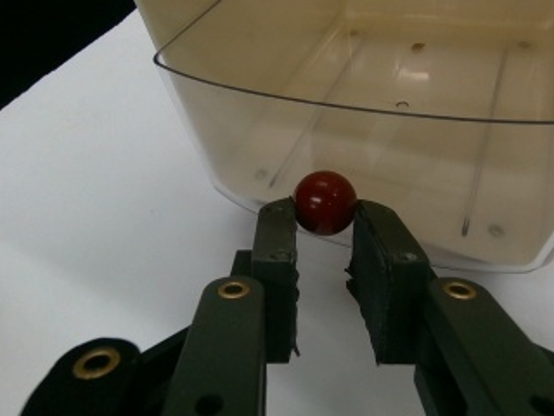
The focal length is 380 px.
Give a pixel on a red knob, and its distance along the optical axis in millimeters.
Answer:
(324, 201), 102 millimeters

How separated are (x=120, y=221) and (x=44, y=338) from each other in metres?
0.06

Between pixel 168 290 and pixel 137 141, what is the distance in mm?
110

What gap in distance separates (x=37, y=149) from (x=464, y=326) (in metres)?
0.27

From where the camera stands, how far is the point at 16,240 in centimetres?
19.9

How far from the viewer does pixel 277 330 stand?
0.249 feet

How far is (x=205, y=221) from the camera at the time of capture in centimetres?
18.1

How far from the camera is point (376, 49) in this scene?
24.4 cm

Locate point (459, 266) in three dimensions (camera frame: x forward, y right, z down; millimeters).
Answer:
(141, 70, 22)

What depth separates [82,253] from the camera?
0.18 meters

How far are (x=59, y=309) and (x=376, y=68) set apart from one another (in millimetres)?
213

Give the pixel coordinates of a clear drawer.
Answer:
(463, 130)

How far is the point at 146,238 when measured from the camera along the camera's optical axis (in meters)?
0.18

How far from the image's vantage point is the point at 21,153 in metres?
0.25

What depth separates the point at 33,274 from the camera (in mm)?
182

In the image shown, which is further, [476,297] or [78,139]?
[78,139]

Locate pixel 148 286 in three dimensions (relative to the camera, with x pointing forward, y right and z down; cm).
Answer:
(16.4, -5.5, 3.4)

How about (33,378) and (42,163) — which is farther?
(42,163)
